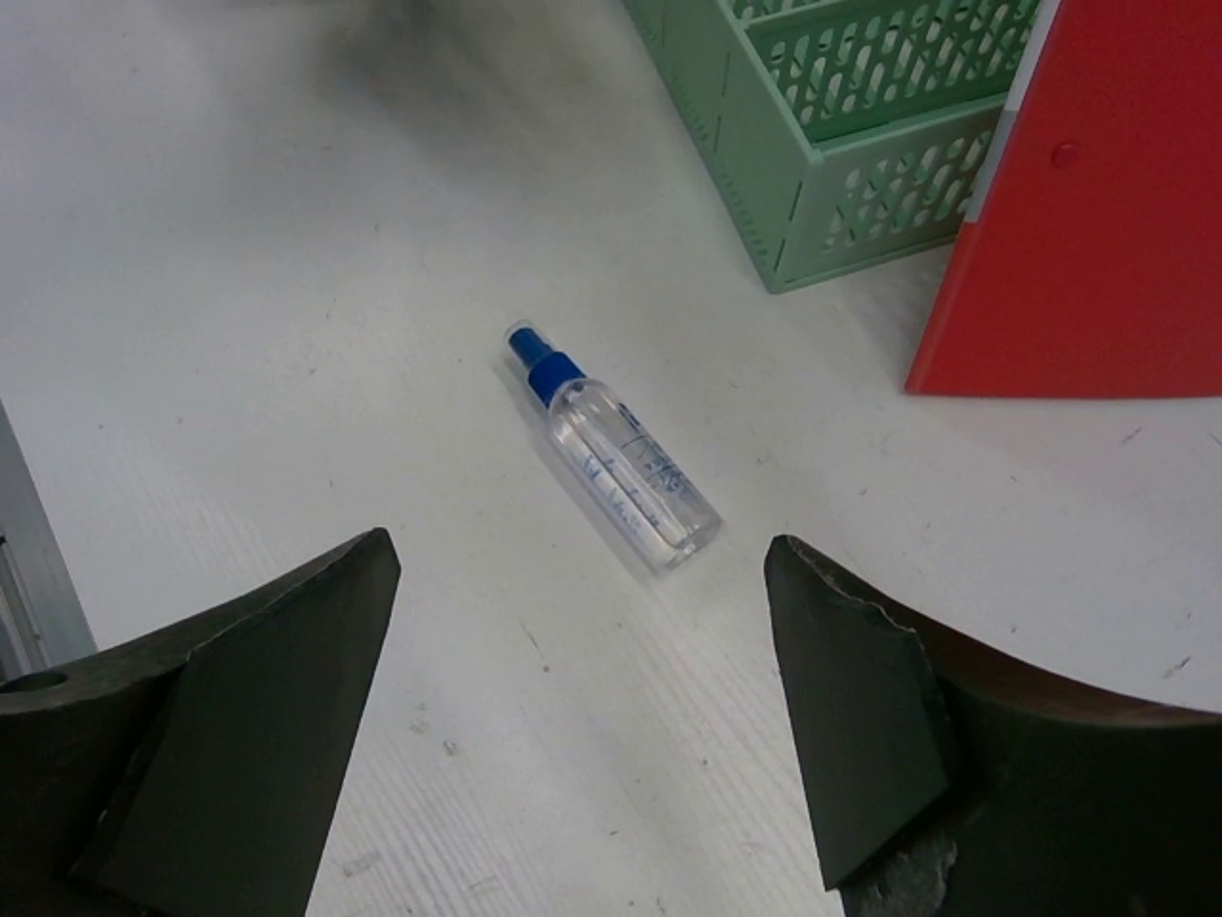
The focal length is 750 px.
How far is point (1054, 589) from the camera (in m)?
0.32
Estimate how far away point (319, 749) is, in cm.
11.3
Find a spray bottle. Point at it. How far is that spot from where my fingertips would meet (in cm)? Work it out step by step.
Where the fingertips would meet: pixel (579, 553), depth ≈ 14.9 cm
Spray bottle: pixel (613, 472), depth ≈ 32.9 cm
Forward = object depth - fingertip depth = 32.9 - 14.9 = 18.0 cm
Right of the fingertips ≈ 0.7 cm
Down from the fingertips ≈ -1.5 cm
Total distance = sqrt(forward^2 + right^2 + down^2) = sqrt(18.0^2 + 0.7^2 + (-1.5)^2) = 18.1 cm
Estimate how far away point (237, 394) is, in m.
0.36
